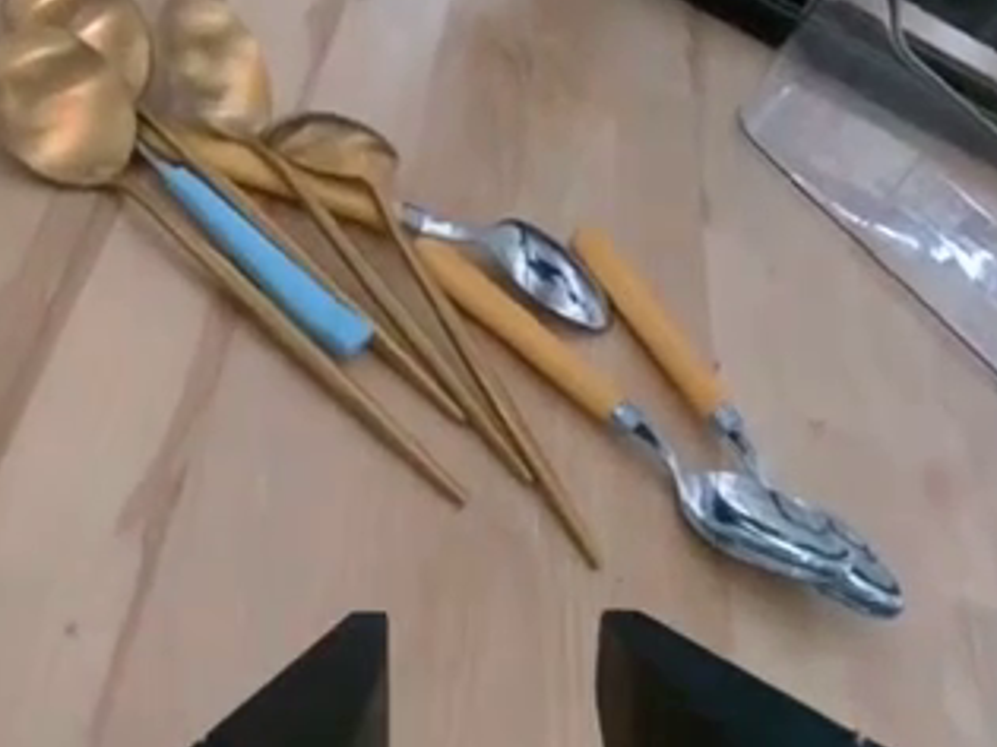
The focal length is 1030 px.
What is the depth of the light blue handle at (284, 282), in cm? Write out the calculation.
Physical size ≈ 9.4 cm
Edges: (155, 170), (363, 350)
Size in pixels = sqrt((363 - 155)^2 + (350 - 170)^2) = 275 px
Distance = focal length * physical size / size in pixels = 1030 * 9.4 / 275 = 35.2 cm
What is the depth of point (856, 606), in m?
0.350
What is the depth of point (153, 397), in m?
0.299
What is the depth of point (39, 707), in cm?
23.8
